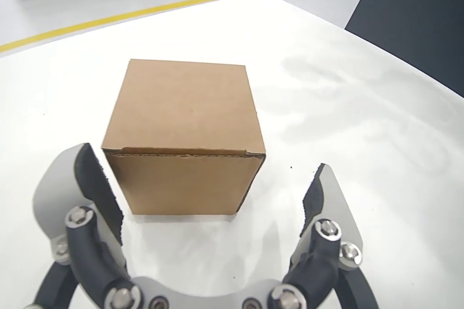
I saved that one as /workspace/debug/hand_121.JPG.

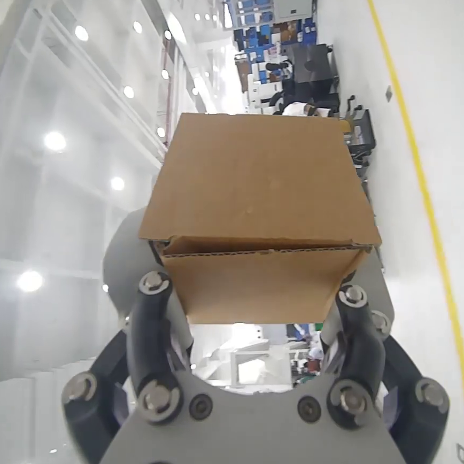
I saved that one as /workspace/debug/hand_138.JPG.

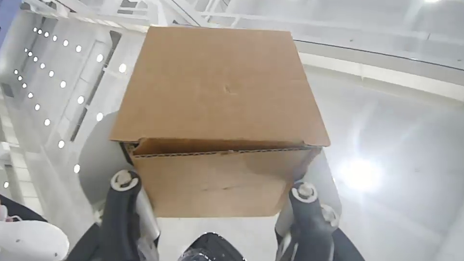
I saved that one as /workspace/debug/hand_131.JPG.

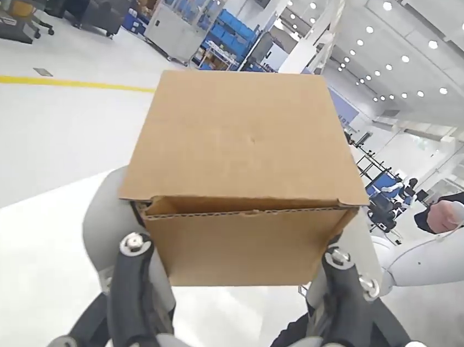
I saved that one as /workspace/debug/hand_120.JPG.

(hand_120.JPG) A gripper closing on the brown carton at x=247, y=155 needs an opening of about 0.085 m.
